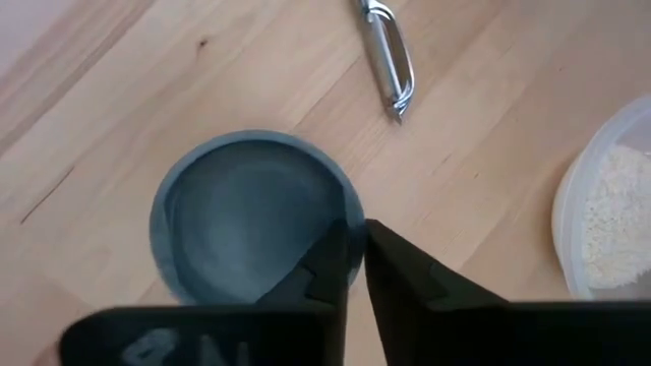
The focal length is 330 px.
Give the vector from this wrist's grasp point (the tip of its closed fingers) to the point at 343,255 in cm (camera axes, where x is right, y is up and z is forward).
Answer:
(-0.6, 0.1, -3.0)

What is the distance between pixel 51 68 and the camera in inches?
6.18

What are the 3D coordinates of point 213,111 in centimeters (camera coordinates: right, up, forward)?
(-5.9, 3.8, 17.5)

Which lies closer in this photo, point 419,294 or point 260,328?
point 260,328

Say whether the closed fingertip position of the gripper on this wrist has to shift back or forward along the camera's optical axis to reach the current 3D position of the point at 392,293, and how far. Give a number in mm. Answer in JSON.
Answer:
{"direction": "back", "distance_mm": 34}

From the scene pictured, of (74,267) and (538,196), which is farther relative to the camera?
(538,196)

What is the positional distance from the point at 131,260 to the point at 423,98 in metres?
0.188

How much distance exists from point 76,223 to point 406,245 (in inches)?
6.56

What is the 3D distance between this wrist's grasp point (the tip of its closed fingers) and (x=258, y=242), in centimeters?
4.0

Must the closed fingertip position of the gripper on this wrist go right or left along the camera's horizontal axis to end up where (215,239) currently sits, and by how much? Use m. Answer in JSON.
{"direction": "left", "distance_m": 0.052}

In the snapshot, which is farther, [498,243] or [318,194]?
[498,243]

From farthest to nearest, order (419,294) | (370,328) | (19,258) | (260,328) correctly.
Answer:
(370,328) > (19,258) > (419,294) > (260,328)

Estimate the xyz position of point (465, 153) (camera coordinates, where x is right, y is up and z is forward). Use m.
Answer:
(0.089, 0.019, 0.210)

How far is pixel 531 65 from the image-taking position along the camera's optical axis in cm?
21.4

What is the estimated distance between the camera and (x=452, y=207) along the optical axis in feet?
0.693

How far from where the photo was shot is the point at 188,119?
0.566 ft

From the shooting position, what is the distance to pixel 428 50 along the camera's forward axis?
198 mm

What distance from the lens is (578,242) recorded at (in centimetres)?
22.0

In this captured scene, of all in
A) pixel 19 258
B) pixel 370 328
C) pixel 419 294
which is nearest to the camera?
pixel 419 294

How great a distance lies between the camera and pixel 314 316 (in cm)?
3.4

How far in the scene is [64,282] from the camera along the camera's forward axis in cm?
16.6

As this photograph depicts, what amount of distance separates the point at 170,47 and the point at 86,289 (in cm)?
13.2

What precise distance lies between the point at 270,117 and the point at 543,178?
0.188 metres

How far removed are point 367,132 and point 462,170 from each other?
0.068 meters

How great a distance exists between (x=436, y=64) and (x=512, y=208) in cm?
10.9

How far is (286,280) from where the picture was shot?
0.216 ft

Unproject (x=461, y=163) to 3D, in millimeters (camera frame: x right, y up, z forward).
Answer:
(86, 13, 210)
